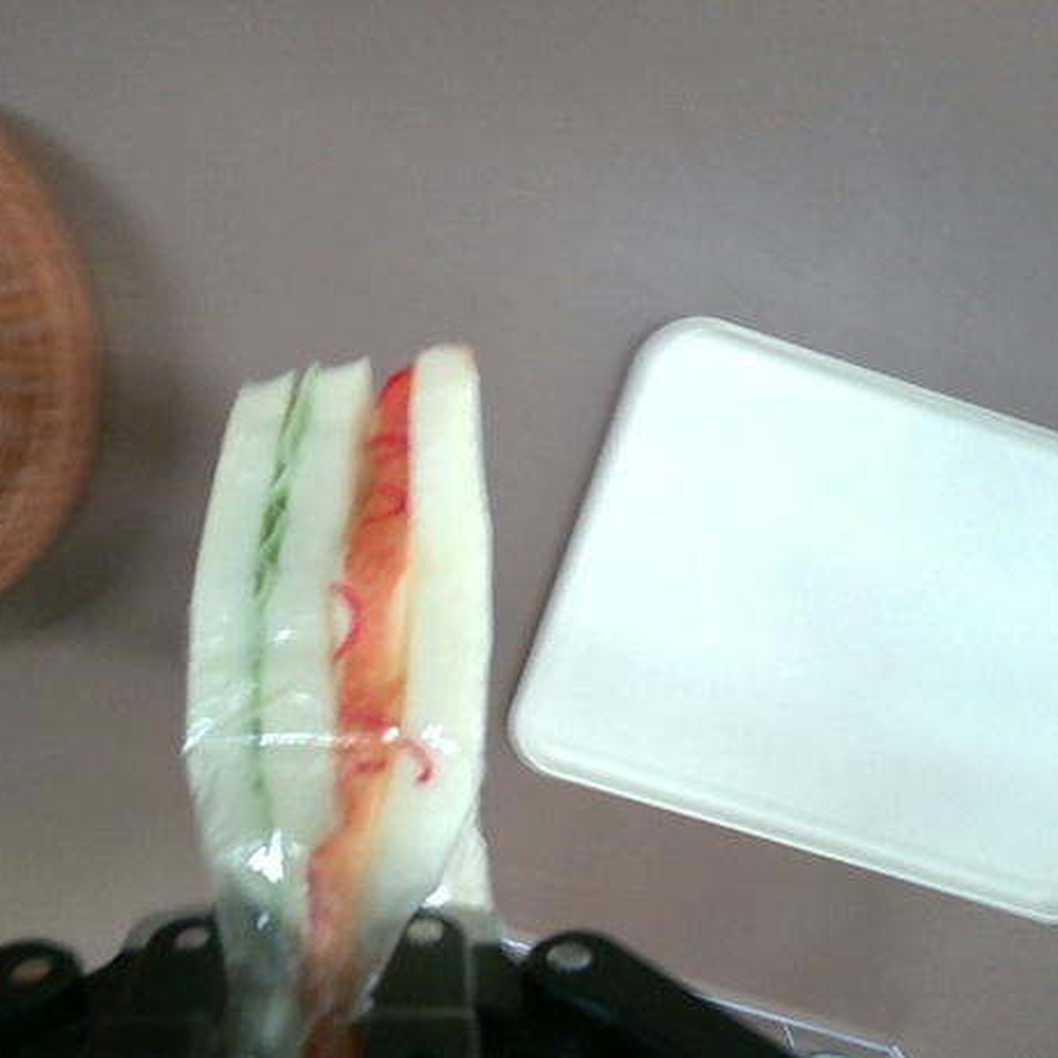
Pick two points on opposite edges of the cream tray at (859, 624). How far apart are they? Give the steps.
Actual size ≈ 27.0 cm
Edges: (810, 852), (959, 402)
Apparent size = √((959 - 810)² + (852 - 402)²) = 474 px
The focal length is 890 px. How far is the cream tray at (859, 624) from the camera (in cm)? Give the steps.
Distance = focal length × actual size / apparent size = 890 × 27.0 / 474 = 50.7 cm
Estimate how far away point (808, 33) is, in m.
0.428
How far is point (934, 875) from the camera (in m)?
0.533
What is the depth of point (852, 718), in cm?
51.0
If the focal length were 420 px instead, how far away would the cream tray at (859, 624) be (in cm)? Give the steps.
Distance = focal length × actual size / apparent size = 420 × 27.0 / 474 = 23.9 cm
